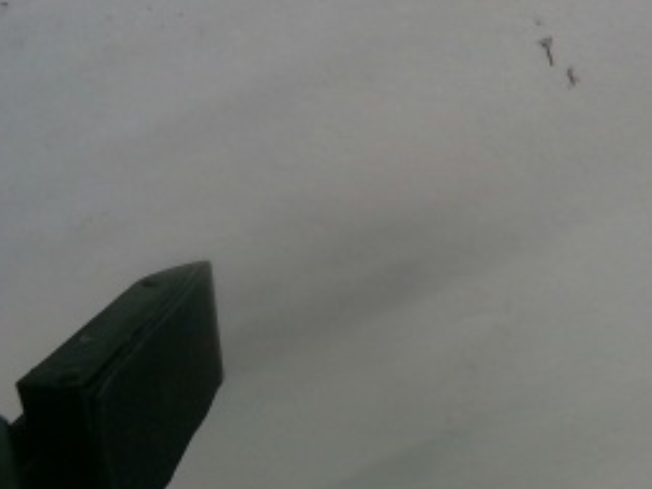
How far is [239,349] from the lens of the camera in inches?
5.93

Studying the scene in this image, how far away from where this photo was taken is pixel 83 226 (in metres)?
0.147

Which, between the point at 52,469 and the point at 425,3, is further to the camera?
the point at 425,3

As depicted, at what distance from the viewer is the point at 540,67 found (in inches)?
5.73

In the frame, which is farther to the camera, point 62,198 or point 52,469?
point 62,198

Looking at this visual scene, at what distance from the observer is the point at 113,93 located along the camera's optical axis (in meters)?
0.144

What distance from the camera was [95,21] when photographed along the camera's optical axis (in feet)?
0.467

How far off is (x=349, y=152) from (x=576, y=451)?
4.34 inches

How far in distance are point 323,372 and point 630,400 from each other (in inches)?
3.63

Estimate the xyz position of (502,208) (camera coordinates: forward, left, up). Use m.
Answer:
(0.149, -0.049, 0.010)

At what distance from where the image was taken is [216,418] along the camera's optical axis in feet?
0.500

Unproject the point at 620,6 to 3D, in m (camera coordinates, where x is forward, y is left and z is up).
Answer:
(0.145, -0.081, 0.066)

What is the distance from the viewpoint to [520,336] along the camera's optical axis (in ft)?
0.501

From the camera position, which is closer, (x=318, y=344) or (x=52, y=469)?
(x=52, y=469)

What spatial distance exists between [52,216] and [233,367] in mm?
59

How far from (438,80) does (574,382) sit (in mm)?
95

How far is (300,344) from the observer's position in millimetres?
151

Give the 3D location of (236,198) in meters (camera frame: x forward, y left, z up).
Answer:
(0.147, 0.023, 0.012)

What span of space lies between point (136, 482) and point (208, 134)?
9.3cm

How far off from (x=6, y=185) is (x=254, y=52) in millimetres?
70

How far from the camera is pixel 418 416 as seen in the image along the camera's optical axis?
0.154 m
